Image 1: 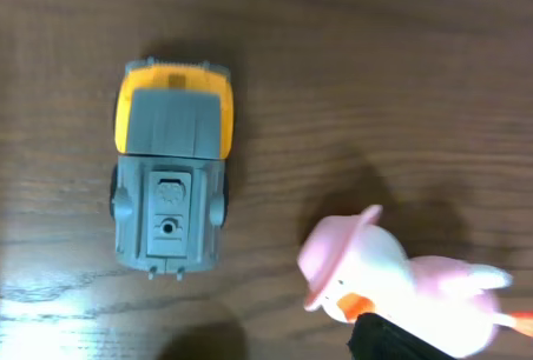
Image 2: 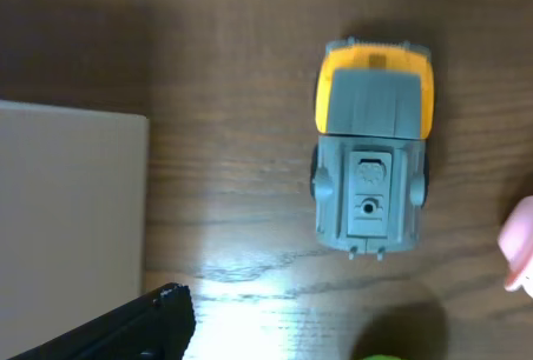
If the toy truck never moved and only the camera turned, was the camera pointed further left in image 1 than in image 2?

No

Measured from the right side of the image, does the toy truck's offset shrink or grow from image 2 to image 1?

Grow

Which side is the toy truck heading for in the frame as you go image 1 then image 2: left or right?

Right

